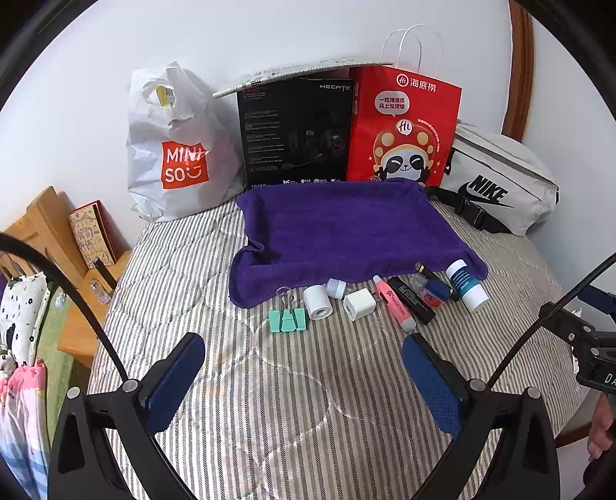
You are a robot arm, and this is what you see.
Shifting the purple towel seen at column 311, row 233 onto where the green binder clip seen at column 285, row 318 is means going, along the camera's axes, 3.3 cm left, 11.2 cm down and 11.2 cm back.
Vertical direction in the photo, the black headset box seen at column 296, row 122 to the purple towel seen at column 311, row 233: down.
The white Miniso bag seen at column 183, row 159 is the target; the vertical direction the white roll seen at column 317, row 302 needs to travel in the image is up.
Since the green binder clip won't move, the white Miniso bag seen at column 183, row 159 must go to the right in the image to meet it.
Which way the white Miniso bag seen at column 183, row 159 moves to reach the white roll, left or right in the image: right.
